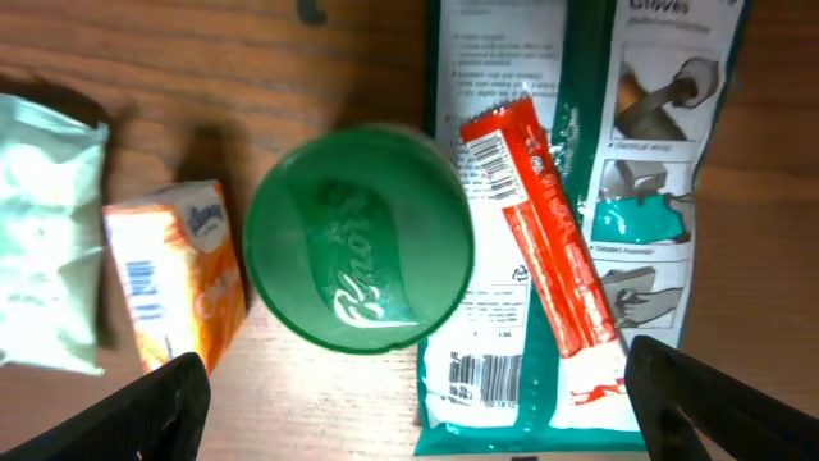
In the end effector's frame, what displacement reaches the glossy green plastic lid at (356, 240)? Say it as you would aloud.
left: one centimetre, up: two centimetres, forward: three centimetres

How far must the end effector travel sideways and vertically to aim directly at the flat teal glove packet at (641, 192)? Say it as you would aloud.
right: ten centimetres, up: one centimetre

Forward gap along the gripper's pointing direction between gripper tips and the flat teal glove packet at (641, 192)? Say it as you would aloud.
ten centimetres

